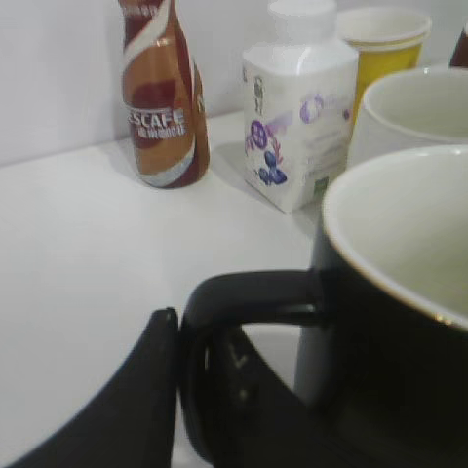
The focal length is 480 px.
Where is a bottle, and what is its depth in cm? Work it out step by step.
Location: (163, 87)
Endpoints: (123, 96), (202, 87)
Apparent span = sqrt((202 - 123)^2 + (96 - 87)^2) = 80 px
Real span: about 5.4 cm
Depth = focal length * real span / apparent span = 480 * 5.4 / 80 = 32.4 cm
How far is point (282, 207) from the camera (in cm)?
31.6
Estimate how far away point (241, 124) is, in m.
0.429
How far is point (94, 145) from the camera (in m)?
0.422
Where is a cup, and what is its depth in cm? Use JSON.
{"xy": [392, 301], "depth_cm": 7.9}
